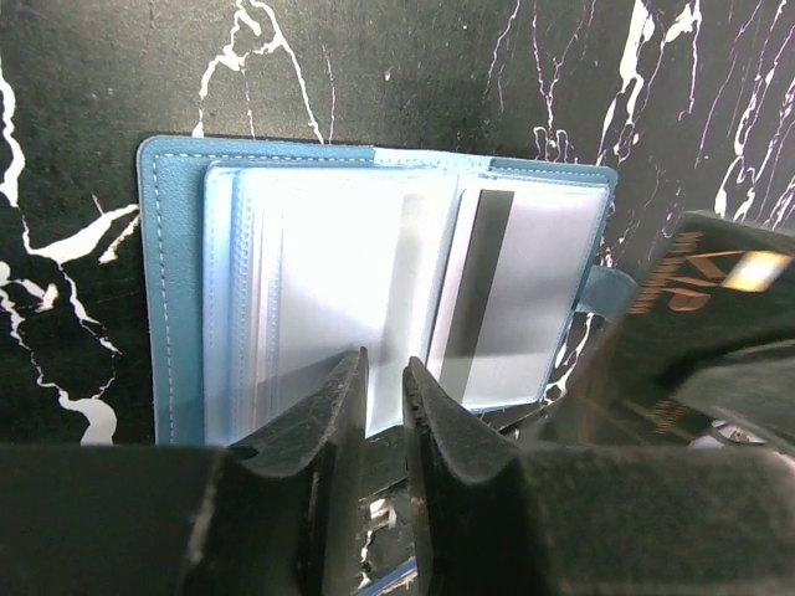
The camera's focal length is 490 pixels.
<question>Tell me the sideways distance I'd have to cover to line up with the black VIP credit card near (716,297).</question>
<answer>Right: 3.5 in</answer>
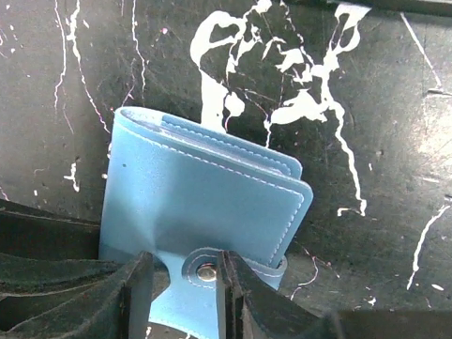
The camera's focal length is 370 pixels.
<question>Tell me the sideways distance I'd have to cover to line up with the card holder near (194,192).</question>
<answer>Right: 0.2 in</answer>
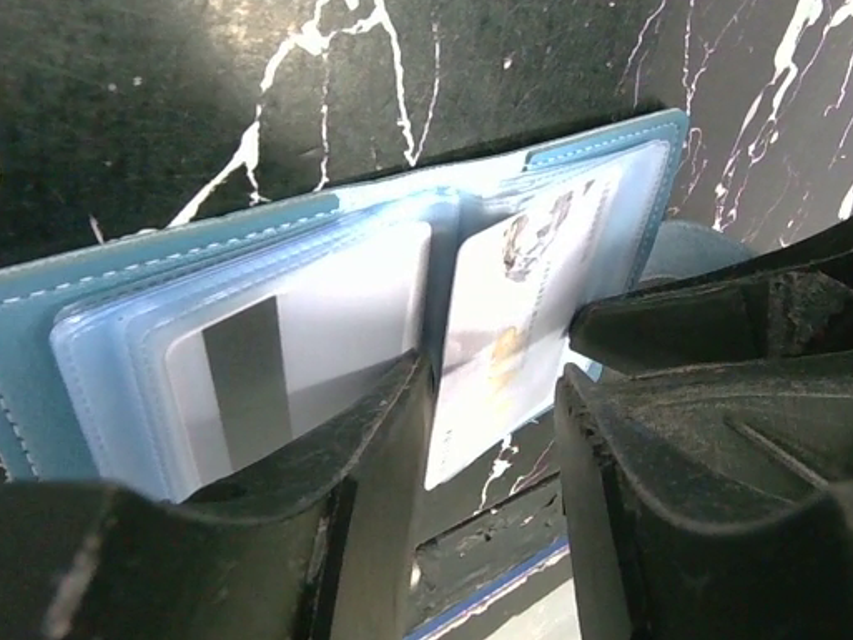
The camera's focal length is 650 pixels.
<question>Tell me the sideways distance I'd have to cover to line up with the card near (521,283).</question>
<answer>Right: 0.3 in</answer>
